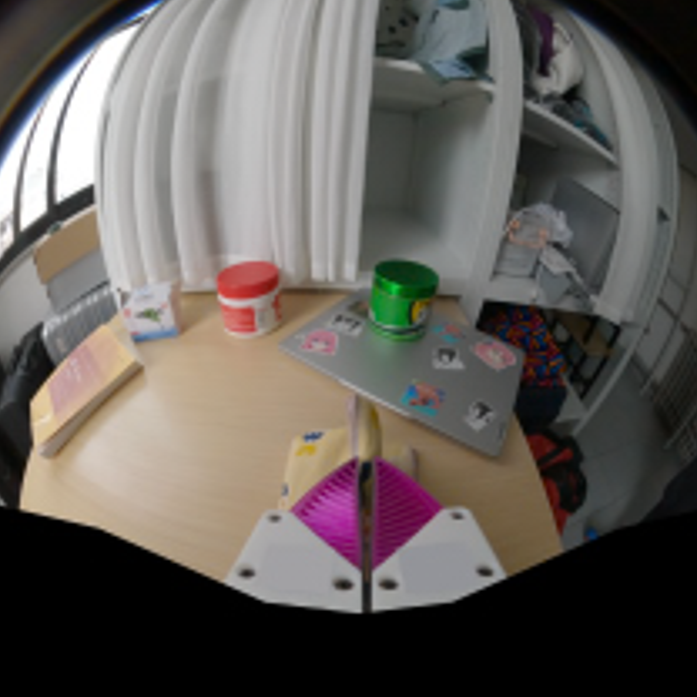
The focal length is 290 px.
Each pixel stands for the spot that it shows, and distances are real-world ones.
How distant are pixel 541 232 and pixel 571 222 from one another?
5.59 inches

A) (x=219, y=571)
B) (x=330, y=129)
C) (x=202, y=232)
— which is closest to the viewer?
(x=219, y=571)

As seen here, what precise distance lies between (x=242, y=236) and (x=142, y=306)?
20.7 centimetres

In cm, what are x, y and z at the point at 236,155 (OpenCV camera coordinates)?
(-18.0, -30.2, 36.2)

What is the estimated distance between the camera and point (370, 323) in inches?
17.10

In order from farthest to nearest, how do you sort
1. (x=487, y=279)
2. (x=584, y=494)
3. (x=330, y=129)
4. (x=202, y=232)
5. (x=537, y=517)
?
(x=584, y=494) > (x=487, y=279) > (x=202, y=232) > (x=330, y=129) > (x=537, y=517)

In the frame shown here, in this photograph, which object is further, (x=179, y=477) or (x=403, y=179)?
(x=403, y=179)

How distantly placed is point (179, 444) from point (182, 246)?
308mm

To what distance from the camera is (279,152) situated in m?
0.330

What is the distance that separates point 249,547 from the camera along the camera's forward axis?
0.243 feet

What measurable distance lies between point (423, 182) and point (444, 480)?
85.0cm

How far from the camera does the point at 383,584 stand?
0.207 ft

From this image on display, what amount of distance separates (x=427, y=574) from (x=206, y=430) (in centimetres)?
29.3

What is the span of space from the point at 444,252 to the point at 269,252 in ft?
1.304

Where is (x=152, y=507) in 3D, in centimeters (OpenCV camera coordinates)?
(-19.7, 15.8, 20.6)

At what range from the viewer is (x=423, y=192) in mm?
799

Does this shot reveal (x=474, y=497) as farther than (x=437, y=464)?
No

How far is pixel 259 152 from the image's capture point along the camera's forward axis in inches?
13.72

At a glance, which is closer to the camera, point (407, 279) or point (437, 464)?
point (437, 464)

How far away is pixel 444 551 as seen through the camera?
2.85 inches

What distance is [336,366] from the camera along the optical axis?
0.360m

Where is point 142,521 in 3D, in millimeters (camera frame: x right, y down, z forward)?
(-206, 170, 191)

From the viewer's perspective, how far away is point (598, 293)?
0.461 m
